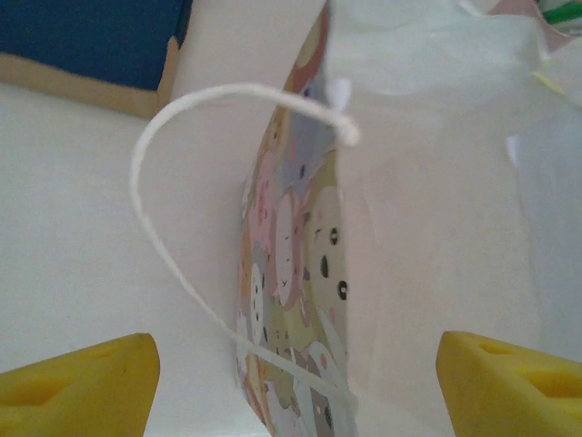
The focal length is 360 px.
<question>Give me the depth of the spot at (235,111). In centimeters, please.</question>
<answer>38.9cm.</answer>
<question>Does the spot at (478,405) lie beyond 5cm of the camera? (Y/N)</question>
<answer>Y.</answer>
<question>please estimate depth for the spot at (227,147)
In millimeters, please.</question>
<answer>379mm.</answer>
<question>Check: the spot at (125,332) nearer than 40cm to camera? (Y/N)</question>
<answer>Y.</answer>
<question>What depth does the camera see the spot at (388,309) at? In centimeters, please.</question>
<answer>39.5cm.</answer>
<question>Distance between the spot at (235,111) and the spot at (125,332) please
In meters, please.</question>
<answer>0.246m.</answer>
